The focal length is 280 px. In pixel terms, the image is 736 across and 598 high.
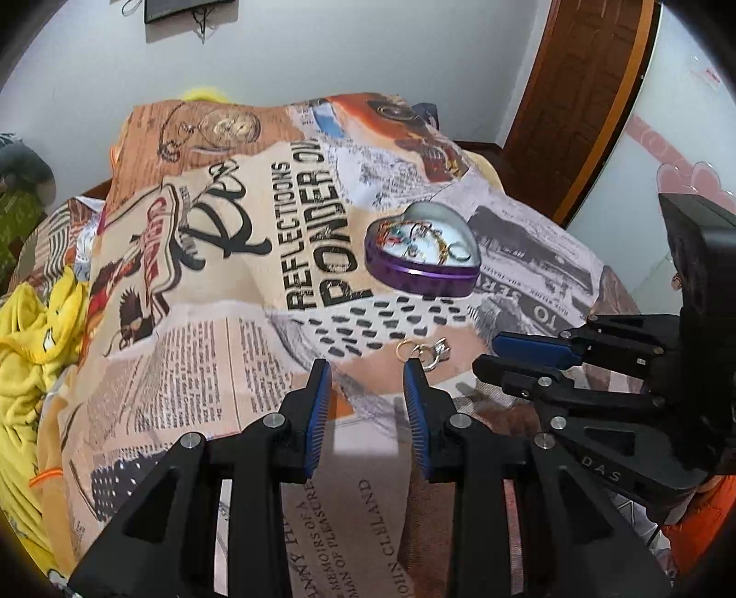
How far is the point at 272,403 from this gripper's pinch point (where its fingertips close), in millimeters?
58

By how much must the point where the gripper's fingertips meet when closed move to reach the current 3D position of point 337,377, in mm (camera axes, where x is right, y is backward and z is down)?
(-19, -36, 14)

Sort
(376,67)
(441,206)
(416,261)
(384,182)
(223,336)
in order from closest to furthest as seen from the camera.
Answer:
(223,336) → (416,261) → (441,206) → (384,182) → (376,67)

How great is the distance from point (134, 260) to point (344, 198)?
0.269m

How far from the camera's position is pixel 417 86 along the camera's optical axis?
1296 millimetres

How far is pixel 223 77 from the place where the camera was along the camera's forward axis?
33.38 inches

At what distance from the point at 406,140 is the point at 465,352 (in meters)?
0.519

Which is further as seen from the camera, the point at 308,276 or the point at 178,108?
the point at 178,108

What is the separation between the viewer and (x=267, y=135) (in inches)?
18.23

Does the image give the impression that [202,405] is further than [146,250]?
No

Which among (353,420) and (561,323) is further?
(561,323)

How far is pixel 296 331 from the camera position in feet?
0.638

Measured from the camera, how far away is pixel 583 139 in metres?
1.193

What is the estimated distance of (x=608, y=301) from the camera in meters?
0.246

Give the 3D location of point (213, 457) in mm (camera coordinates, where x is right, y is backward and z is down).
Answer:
(-45, -63, 46)

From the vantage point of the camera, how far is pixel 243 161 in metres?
0.311

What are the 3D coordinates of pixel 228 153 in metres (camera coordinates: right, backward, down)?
(-0.246, -0.407, -0.251)

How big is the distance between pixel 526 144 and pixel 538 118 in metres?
0.238

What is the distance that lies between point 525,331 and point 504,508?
7.94 inches

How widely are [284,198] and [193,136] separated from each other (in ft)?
1.048

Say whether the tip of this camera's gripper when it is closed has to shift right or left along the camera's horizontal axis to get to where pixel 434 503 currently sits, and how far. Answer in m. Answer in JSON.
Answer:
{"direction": "right", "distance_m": 0.035}

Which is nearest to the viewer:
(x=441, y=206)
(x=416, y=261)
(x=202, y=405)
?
(x=202, y=405)

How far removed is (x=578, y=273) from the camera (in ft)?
0.872

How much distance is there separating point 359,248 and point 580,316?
23.1 centimetres

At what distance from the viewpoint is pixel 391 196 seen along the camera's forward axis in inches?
13.08

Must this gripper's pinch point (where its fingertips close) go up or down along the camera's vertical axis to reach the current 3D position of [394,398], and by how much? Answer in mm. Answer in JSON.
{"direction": "down", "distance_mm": 28}

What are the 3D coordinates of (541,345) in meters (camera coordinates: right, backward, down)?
(0.100, -0.140, 0.028)
